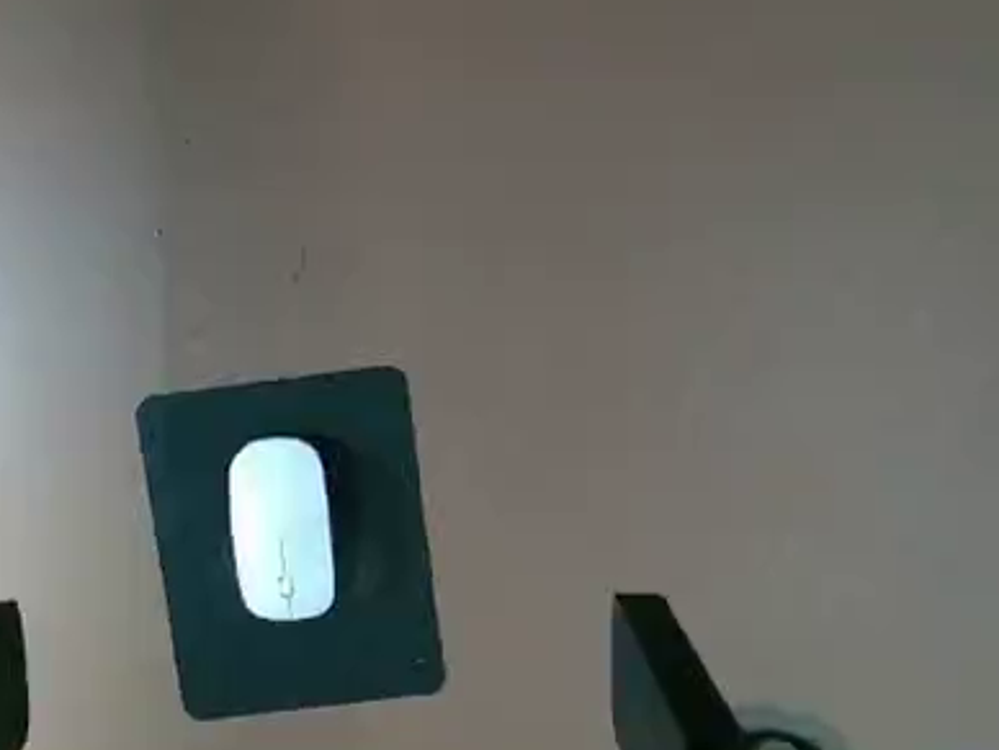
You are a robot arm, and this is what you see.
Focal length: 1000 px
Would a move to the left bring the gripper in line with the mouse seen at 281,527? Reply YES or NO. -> YES
